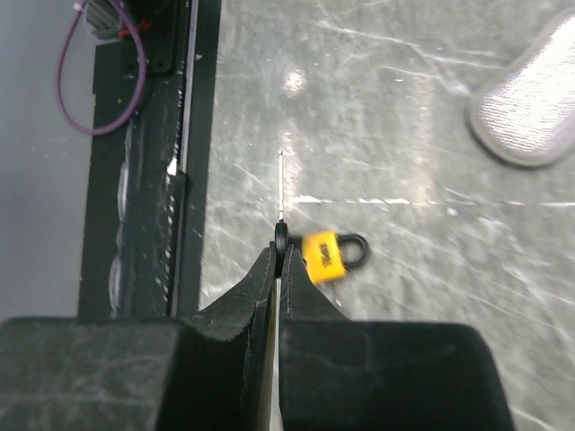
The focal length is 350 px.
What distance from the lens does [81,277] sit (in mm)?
417

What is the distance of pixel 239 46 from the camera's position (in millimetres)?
406

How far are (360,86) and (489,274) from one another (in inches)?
8.74

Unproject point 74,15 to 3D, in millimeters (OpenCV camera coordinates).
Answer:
(-291, -262, 462)

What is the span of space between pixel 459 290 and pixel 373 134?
172mm

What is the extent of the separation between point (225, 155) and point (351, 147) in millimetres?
139

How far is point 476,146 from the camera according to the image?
33.5cm

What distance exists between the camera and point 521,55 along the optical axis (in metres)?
0.334

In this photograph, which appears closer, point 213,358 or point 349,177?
point 213,358

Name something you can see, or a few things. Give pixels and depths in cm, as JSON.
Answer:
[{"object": "key", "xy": [280, 184], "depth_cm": 37.5}]

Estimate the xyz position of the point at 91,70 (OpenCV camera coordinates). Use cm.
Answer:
(-25.9, -18.3, 44.6)

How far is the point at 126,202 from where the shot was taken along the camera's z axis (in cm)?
41.3

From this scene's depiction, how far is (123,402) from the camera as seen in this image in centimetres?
2.9

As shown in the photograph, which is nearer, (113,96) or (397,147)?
(397,147)

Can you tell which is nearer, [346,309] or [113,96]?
[346,309]

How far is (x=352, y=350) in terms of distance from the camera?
0.032m

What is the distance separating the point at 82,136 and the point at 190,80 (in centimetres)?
15.5

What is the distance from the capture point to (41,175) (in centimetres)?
44.7
